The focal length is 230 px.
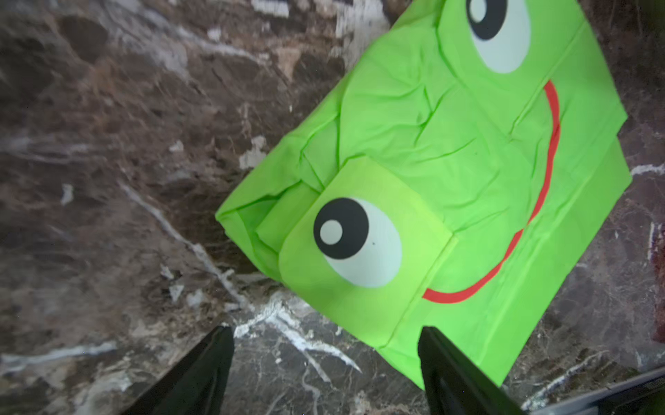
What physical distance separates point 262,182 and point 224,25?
0.237 feet

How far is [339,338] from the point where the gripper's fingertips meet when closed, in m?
0.062

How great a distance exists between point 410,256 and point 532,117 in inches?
4.66

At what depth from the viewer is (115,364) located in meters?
0.113

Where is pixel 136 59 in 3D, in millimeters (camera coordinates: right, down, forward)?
(-83, -60, 101)

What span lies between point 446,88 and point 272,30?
95mm

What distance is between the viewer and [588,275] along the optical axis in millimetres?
222

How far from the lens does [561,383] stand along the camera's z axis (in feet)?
0.758

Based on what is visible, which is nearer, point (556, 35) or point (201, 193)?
point (201, 193)

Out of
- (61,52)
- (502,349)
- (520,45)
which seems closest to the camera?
(61,52)

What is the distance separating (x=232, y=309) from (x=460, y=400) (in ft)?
0.354

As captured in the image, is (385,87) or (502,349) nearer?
(385,87)

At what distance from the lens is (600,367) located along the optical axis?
25.0cm

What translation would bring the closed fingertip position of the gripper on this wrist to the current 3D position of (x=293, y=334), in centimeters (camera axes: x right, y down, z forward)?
(-2.0, 2.1, 4.4)

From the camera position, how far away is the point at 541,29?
0.138 m

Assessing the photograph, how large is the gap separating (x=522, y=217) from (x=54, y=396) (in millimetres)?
270

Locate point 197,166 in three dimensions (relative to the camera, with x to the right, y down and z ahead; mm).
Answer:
(-63, -18, 114)

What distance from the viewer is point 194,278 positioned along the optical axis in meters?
0.119

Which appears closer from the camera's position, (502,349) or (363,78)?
(363,78)

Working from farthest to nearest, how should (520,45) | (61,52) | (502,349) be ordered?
(502,349) > (520,45) > (61,52)

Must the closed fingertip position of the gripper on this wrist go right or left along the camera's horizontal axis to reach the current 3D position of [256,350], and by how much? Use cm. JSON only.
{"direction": "left", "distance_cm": 4.0}

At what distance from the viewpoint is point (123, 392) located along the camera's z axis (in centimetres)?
11.6

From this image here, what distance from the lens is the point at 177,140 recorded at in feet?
0.360

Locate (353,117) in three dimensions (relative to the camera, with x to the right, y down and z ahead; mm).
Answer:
(13, -40, 111)

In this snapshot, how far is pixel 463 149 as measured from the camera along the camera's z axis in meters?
0.129

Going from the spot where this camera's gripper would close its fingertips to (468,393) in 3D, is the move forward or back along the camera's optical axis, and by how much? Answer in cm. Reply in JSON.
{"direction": "back", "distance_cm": 3.0}

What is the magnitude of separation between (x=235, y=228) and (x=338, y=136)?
63 mm
